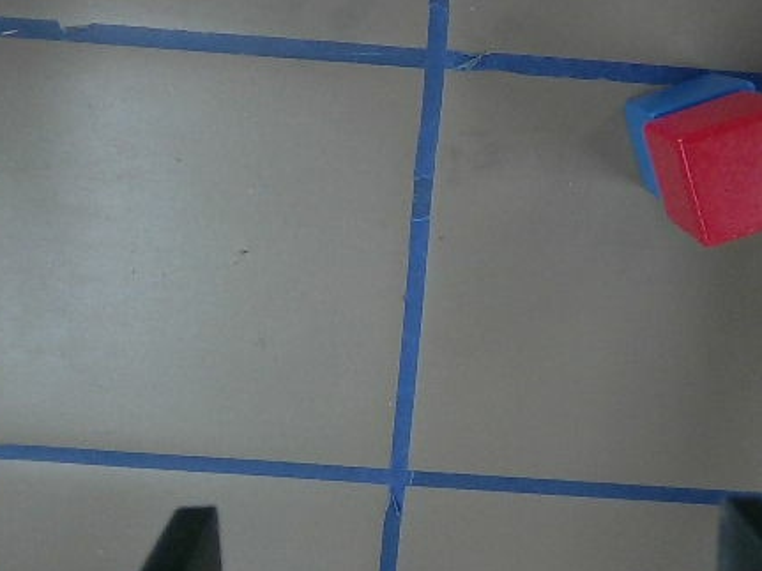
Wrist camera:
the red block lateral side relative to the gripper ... right
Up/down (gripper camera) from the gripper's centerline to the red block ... up
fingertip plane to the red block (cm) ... 18.5
